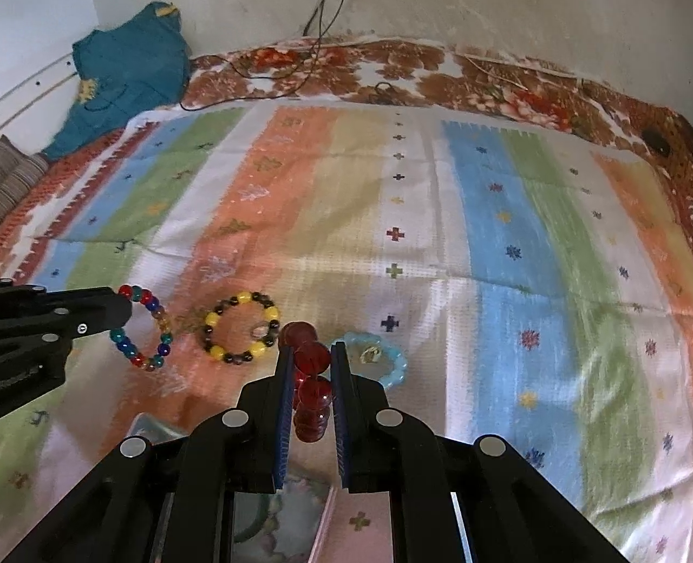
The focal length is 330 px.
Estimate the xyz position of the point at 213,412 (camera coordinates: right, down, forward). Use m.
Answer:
(-0.111, 0.113, 0.252)

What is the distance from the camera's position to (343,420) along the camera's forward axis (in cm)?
8.2

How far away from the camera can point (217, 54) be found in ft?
2.570

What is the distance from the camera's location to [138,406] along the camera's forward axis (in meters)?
0.243

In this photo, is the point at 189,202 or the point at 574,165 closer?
the point at 189,202

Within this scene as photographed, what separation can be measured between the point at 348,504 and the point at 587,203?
20.65 inches

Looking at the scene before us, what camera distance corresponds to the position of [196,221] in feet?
1.296

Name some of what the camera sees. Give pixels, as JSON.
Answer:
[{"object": "green bangle", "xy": [250, 533]}, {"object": "red bead bracelet", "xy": [311, 364]}, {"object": "ring", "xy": [145, 328]}]

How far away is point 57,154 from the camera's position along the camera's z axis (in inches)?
22.26

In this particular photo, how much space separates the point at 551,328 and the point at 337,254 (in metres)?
0.240

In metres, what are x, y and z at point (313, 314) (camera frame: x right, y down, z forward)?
(-0.031, 0.031, 0.313)

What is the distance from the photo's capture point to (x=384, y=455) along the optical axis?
0.236 feet

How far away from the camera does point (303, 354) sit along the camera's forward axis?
0.121 meters

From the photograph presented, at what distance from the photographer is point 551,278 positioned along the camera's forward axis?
329 mm

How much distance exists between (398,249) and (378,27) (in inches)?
29.42

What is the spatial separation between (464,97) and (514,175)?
0.294m

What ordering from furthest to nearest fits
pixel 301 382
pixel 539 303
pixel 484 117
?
1. pixel 484 117
2. pixel 539 303
3. pixel 301 382

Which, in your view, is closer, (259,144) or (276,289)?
(276,289)
